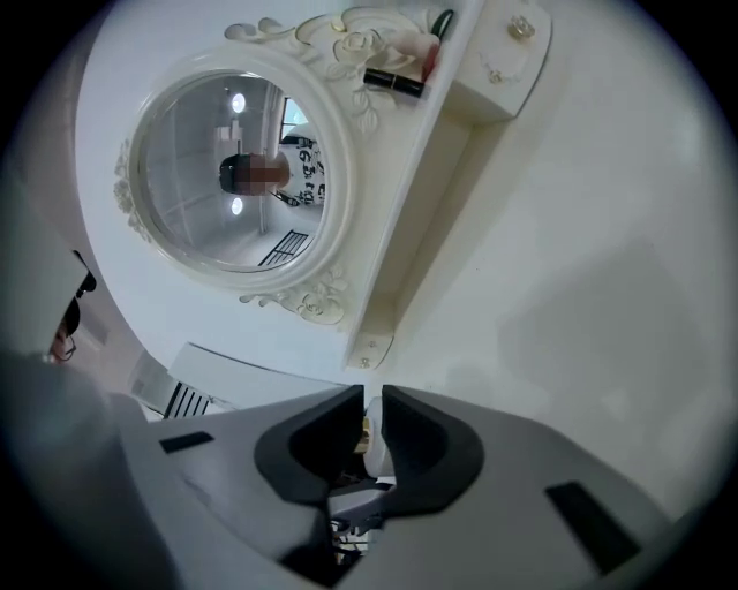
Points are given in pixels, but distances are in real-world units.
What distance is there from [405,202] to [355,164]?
12.8 centimetres

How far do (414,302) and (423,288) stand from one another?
3.8 centimetres

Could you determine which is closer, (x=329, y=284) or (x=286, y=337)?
(x=329, y=284)

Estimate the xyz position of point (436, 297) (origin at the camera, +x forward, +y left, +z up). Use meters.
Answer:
(0.233, -0.092, -0.002)

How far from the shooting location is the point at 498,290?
0.417ft

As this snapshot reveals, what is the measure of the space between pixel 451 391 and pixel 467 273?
12.5cm

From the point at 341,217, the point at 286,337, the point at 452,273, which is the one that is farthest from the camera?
the point at 286,337

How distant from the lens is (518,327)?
10.1 centimetres

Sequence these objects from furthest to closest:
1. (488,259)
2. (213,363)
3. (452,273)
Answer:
(213,363) > (452,273) > (488,259)

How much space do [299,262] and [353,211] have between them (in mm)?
159

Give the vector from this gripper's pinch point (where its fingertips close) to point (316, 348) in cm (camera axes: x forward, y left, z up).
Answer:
(58.6, 21.7, -16.5)

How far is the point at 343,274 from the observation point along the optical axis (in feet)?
1.25

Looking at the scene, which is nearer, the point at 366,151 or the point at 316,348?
the point at 366,151

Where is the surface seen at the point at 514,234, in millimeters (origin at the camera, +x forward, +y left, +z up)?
(115, -119, 51)

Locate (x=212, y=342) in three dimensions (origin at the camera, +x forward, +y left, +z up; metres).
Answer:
(0.795, 0.918, -0.271)

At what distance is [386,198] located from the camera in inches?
10.61

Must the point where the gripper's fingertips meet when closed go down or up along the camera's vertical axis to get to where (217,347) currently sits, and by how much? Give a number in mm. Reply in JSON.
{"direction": "down", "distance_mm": 255}

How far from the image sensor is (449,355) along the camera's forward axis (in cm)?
17.7

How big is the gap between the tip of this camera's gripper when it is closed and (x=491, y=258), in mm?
153

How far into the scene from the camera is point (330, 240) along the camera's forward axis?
30.9cm

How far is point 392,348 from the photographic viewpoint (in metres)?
0.36

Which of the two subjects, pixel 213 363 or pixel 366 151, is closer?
pixel 366 151

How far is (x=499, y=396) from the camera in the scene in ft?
0.33

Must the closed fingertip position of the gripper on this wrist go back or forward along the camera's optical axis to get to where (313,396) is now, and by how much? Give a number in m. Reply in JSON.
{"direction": "back", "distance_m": 0.023}

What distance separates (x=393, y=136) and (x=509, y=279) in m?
0.25

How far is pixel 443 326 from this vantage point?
20.2cm

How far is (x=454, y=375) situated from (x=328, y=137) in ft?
1.13
